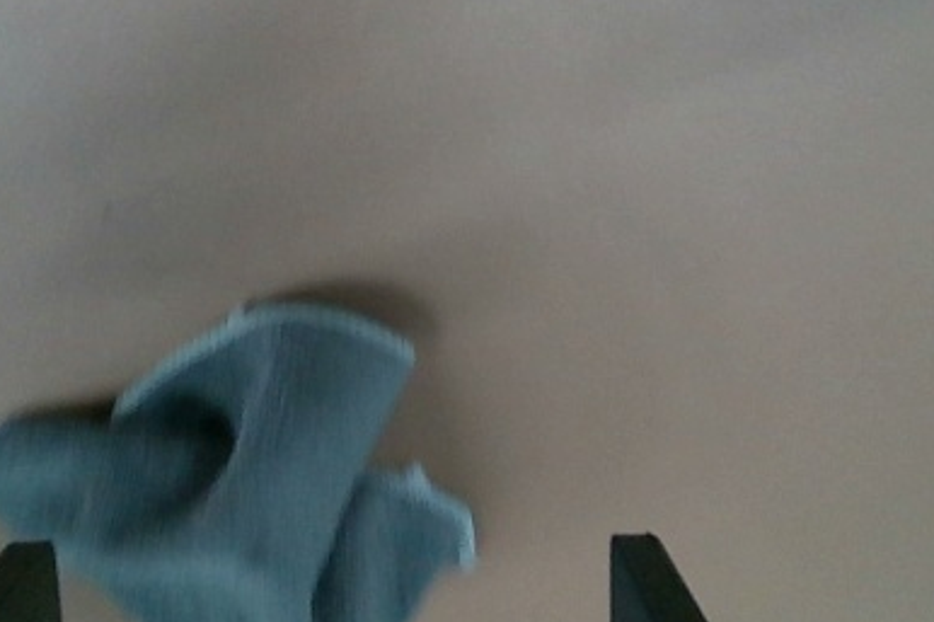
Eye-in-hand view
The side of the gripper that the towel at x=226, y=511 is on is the left.
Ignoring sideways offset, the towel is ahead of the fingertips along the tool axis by 12 cm.
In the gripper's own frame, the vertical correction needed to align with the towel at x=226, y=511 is 5 cm down.
